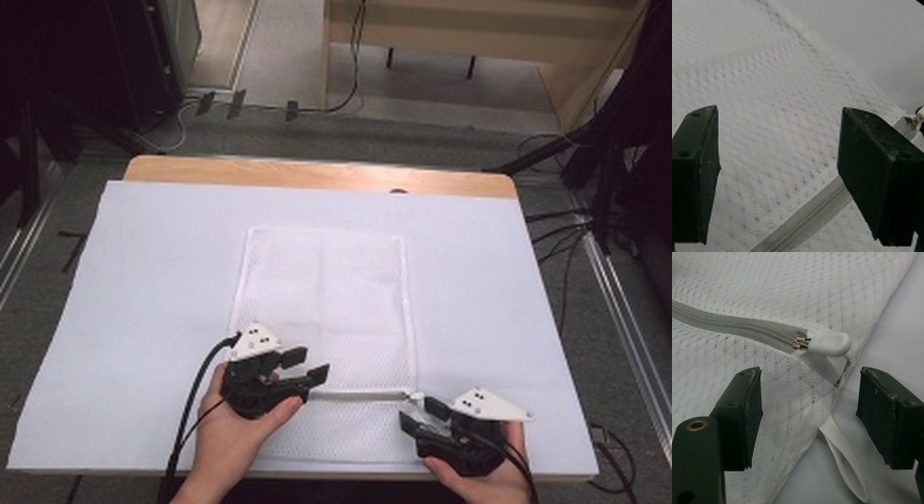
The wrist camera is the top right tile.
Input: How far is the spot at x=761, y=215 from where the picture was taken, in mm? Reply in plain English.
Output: In camera coordinates, the spot at x=761, y=215 has a depth of 149 mm.
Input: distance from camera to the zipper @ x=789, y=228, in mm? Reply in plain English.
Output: Seen from the camera, the zipper @ x=789, y=228 lies at a depth of 144 mm.
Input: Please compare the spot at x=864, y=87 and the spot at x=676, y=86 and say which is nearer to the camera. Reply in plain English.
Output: Looking at the spot at x=864, y=87 and the spot at x=676, y=86, the camera sits closer to the spot at x=676, y=86.
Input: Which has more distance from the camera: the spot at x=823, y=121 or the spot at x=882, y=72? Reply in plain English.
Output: Between the spot at x=823, y=121 and the spot at x=882, y=72, the one that lies farther from the camera is the spot at x=882, y=72.
